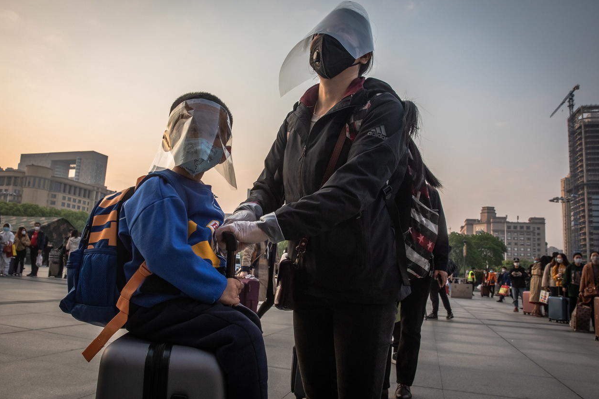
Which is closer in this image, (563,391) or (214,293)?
(214,293)

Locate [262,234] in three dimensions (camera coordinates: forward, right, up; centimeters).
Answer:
(163, -14, -13)

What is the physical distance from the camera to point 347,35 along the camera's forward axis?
2018mm

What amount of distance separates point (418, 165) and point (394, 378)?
9.58 ft

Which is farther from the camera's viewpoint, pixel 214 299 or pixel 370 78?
pixel 370 78

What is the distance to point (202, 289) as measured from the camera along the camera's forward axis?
164 cm

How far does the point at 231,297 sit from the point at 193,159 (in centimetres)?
68

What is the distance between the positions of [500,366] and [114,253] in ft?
17.0

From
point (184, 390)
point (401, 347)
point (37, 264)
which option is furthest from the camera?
point (37, 264)

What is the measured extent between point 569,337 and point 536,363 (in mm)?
3967

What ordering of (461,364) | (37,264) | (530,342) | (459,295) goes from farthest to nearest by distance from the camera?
(459,295), (37,264), (530,342), (461,364)

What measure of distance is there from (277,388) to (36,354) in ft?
7.73

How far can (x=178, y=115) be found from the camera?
2.11 meters

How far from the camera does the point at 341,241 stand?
1767 millimetres

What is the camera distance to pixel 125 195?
1.86m

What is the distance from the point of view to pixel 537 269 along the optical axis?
14.0 meters

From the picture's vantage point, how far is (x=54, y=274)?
16.7 m

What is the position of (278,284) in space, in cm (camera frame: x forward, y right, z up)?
(195, -9, -38)

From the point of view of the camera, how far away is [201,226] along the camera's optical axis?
1.83 metres

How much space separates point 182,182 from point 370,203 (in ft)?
2.69

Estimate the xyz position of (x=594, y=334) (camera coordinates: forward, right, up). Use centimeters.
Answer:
(971, 655, -300)

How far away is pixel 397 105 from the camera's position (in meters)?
1.91

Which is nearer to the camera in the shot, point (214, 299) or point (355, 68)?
point (214, 299)
